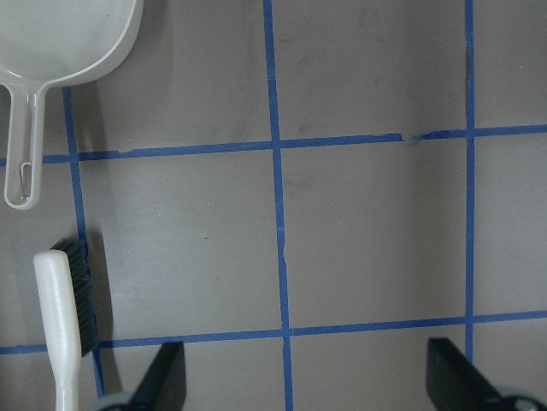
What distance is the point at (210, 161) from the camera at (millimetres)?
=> 482 millimetres
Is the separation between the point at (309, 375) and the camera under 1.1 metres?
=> yep
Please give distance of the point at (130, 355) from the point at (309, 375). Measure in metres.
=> 0.234 metres
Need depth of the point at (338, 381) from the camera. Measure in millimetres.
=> 522 millimetres
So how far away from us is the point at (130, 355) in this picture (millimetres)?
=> 510 millimetres
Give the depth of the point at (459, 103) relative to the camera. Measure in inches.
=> 18.9 inches
